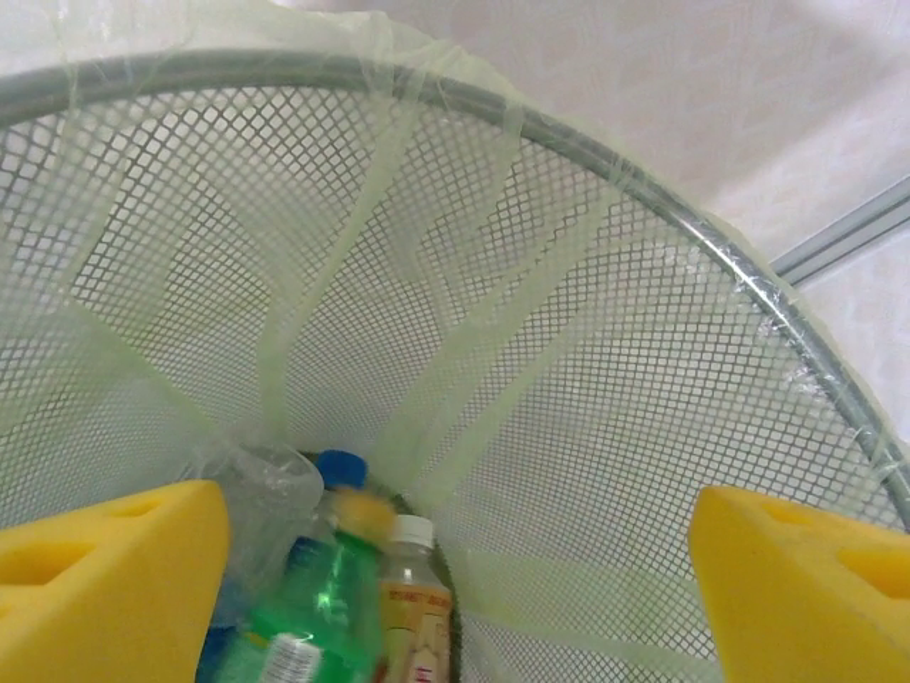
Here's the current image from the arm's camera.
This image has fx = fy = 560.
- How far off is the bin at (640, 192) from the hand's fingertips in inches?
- Straight-line range from the fingertips to the bin at (640, 192): 4.3 inches.
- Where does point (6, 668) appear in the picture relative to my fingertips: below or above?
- In the picture, point (6, 668) is below the fingertips.
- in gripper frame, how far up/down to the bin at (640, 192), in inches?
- The up/down move of the end effector in its own frame that lines it up with the bin at (640, 192) is 1.2 inches up.
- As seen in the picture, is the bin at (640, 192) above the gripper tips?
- Yes.
